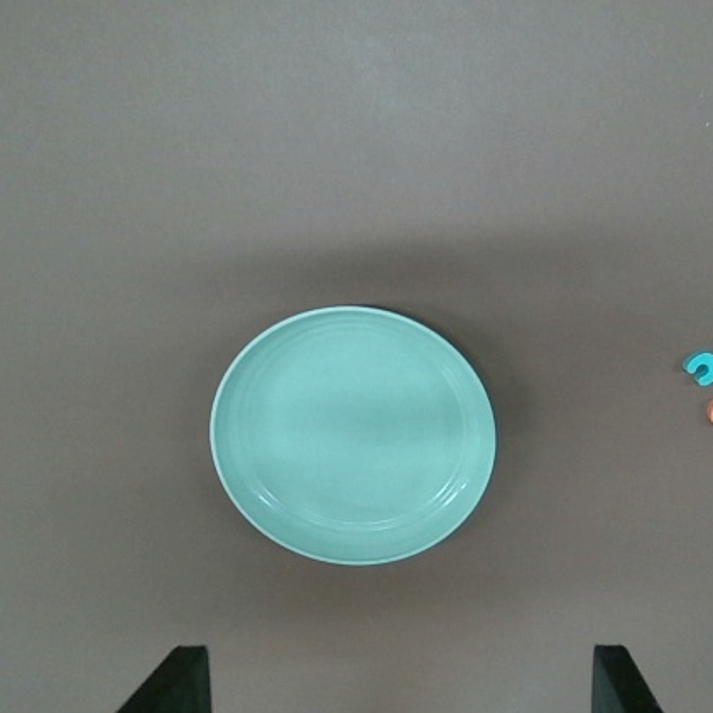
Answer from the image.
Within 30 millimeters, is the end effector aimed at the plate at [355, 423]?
Nope.

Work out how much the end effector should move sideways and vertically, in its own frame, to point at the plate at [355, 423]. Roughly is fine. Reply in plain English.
It's 54 millimeters left and 28 millimeters up.

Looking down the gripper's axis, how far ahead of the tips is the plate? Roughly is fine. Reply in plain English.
Close to 310 millimeters.

